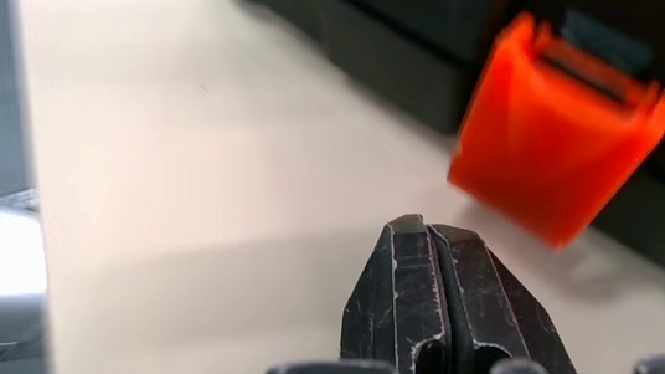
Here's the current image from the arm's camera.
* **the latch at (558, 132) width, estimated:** 1.1 inches
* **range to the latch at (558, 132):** 3.1 inches
